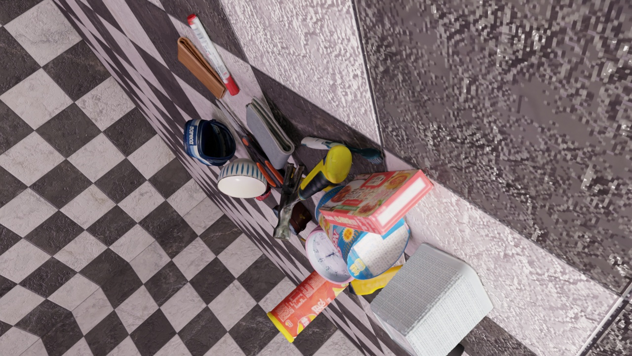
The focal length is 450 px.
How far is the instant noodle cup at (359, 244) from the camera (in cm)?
61.7
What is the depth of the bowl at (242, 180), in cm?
107.8
